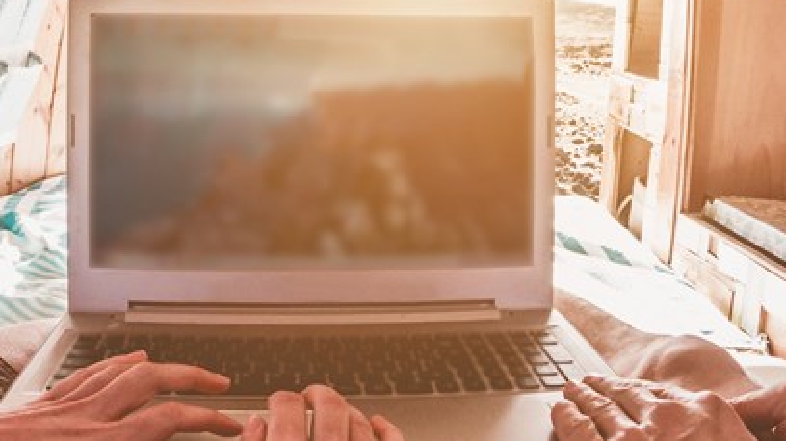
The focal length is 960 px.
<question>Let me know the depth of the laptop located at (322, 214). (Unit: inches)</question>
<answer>26.5 in.</answer>
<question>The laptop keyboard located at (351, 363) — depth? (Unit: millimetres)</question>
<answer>625 mm.</answer>
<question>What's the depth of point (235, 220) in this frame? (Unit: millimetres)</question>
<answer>673 mm.</answer>
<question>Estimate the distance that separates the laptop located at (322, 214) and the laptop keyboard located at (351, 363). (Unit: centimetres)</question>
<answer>10.8 cm.</answer>
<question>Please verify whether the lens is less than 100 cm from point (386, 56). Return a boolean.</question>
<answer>True</answer>
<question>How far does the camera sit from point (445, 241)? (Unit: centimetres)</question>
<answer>67.5 cm.</answer>
